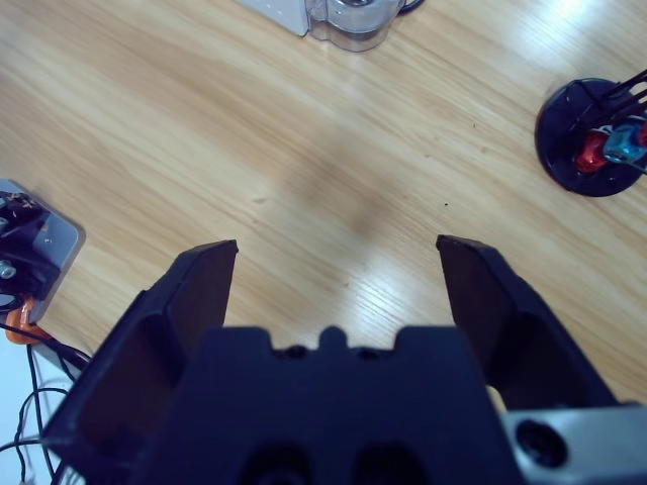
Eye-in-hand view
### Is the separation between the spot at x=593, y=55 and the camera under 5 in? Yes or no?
no

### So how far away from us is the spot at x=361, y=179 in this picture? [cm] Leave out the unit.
28.8

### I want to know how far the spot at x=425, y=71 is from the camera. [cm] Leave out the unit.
28.5

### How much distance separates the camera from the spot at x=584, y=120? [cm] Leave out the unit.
27.0

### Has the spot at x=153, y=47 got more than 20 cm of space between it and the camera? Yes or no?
yes

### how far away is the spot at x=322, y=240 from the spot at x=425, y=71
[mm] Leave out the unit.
189

